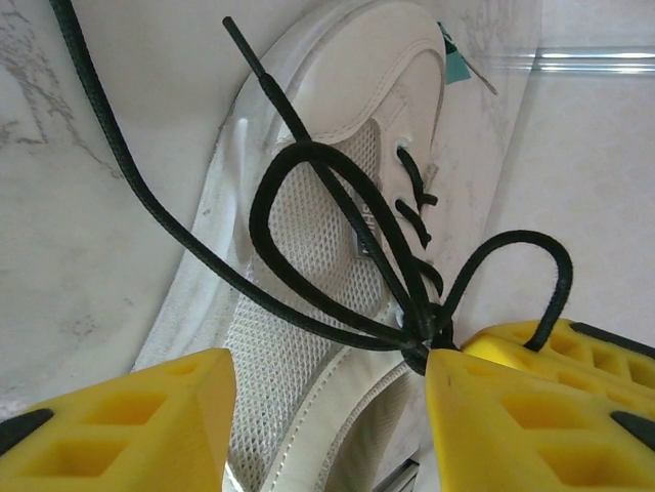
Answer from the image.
> How far forward, along the gripper's axis, is the small teal tag located at (453, 64) from the tips of the jaws?
About 23.9 centimetres
> How big a vertical shift, in the gripper's frame, aims the gripper at the small teal tag located at (453, 64)?
4.5 centimetres up
> Report the distance the knot located at (420, 336) lies ahead of the fingertips along the gripper's heading.
About 1.7 centimetres
> L/R offset to the knot located at (420, 336) from the tips?
2.5 centimetres to the right
> distance left right from fingers to the small teal tag located at (453, 64)?
8.4 centimetres to the right
